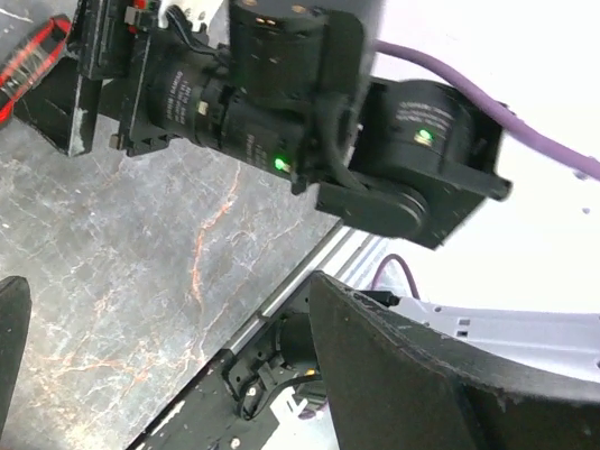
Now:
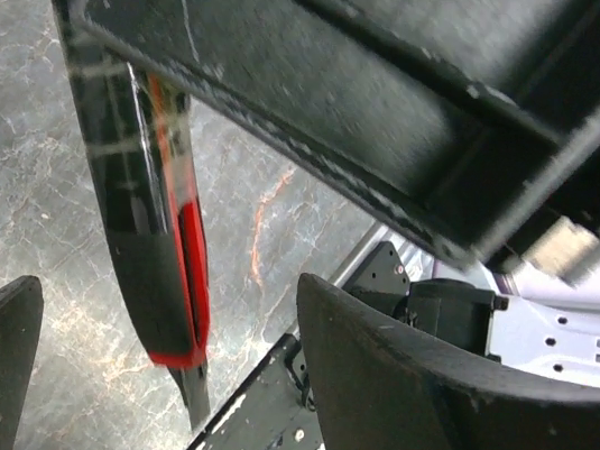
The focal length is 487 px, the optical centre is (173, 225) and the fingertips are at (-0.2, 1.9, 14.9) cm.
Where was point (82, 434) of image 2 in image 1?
[28, 425]
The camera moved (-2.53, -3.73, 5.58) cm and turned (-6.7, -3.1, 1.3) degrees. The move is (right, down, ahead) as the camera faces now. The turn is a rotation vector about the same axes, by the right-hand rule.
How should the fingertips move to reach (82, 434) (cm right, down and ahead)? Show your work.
Match in image 1: (28, 425)
Lens distortion: small
With the camera's turn undone = (28, 425) rotated by (6.7, 3.1, -1.3) degrees = (65, 362)
Shift in y = 362 - 434 = -72 px
Pixels from centre = 362 - 225 = 137 px
Depth = (focal length × move down - pixels from centre × move ahead) / shift = (487 × (-3.73) - 137 × 5.58) / (-72) = (-1816.51 - 764.46) / (-72) = -2580.97 / (-72) = 35.8 cm
Right of the camera ≈ -6.8 cm
Down from the camera ≈ 15.5 cm
From the fingertips = (right, down, depth) - fingertips = (-6.8, 15.5, 35.8) - (-0.2, 1.9, 14.9) = (-6.6, 13.6, 20.9) cm
Between the fingers? no
